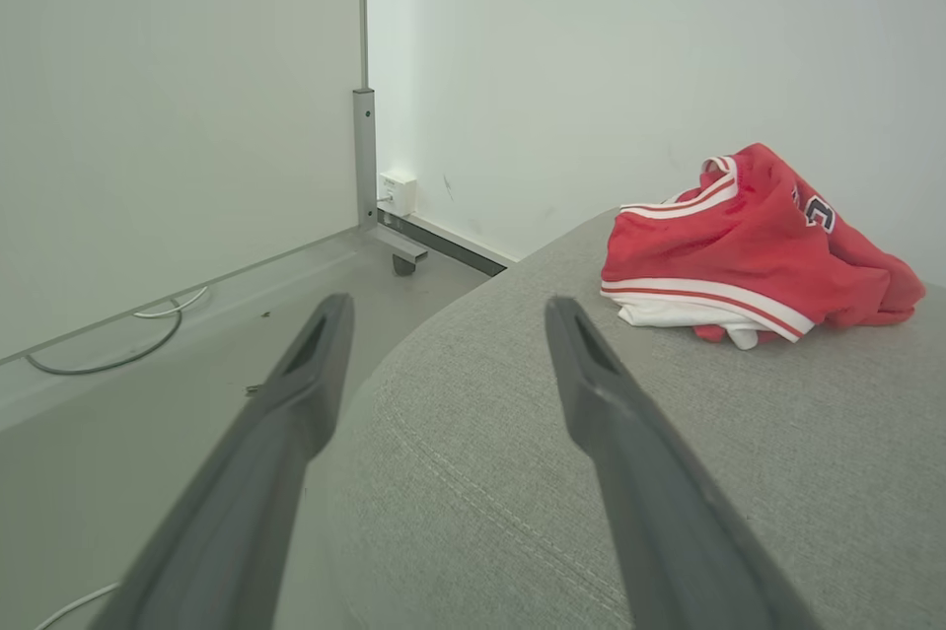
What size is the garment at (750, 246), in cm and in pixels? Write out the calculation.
Real size ≈ 18.7 cm
Edge pixels: (601, 274), (852, 228)
Apparent size = √((852 − 601)² + (274 − 228)²) = 255 px
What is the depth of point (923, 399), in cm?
28.8
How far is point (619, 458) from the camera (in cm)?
7.5
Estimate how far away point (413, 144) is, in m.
1.085
